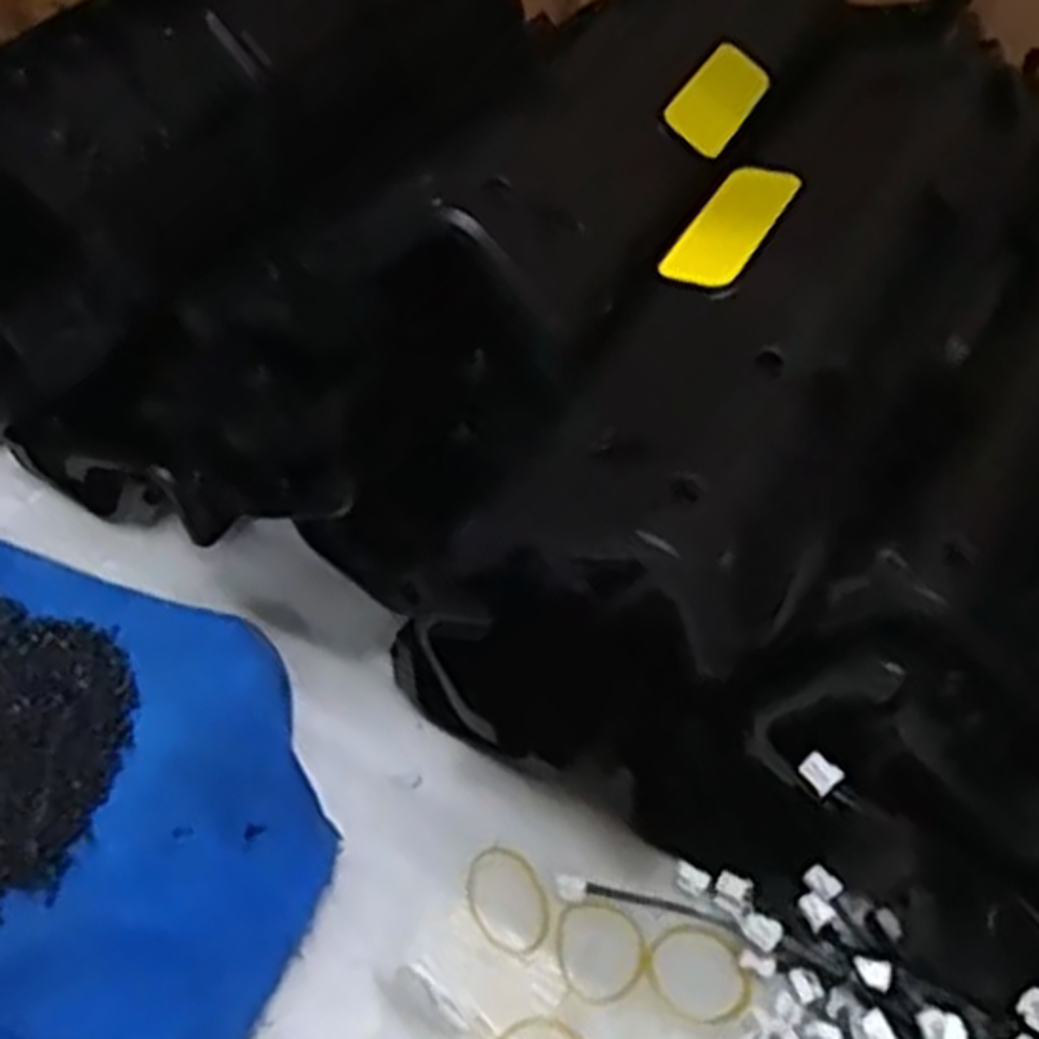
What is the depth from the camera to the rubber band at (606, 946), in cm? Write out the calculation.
Edge pixels: (599, 902), (599, 1004)
True span across the view ~ 3.1 cm
Span in pixels = 1004 - 902 = 102 px
Focal length ~ 1340 px
Depth = focal length * true span / span in pixels = 1340 * 3.1 / 102 = 40.7 cm
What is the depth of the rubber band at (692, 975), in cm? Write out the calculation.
Edge pixels: (645, 974), (750, 975)
True span across the view ~ 3.2 cm
Span in pixels = sqrt((750 - 645)**2 + (975 - 974)**2) = 105 px
Depth = focal length * true span / span in pixels = 1340 * 3.2 / 105 = 40.8 cm
